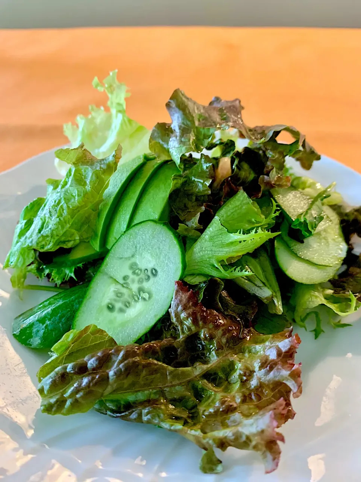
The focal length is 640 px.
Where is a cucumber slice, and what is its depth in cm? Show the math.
Location: (134, 282)
Edges: (104, 328), (170, 227)
Apparent size = √((170 − 104)² + (328 − 227)²) = 121 px
Actual size ≈ 5.4 cm
Depth = focal length × actual size / apparent size = 640 × 5.4 / 121 = 28.6 cm
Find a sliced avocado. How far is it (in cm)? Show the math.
Location: (115, 196)
Edges: (92, 244), (143, 154)
Apparent size = √((143 − 92)² + (244 − 154)²) = 103 px
Actual size ≈ 5.1 cm
Depth = focal length × actual size / apparent size = 640 × 5.1 / 103 = 31.7 cm
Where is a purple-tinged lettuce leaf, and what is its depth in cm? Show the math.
Location: (187, 382)
Edges: (41, 372), (301, 389)
Apparent size = √((301 − 41)² + (389 − 372)²) = 261 px
Actual size ≈ 10.3 cm
Depth = focal length × actual size / apparent size = 640 × 10.3 / 261 = 25.3 cm
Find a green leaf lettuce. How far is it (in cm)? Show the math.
Location: (61, 210)
Edges: (13, 280), (118, 148)
Apparent size = √((118 − 13)² + (280 − 148)²) = 169 px
Actual size ≈ 8.3 cm
Depth = focal length × actual size / apparent size = 640 × 8.3 / 169 = 31.4 cm
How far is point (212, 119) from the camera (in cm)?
31.8
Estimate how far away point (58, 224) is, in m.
0.315
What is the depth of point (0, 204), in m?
0.348
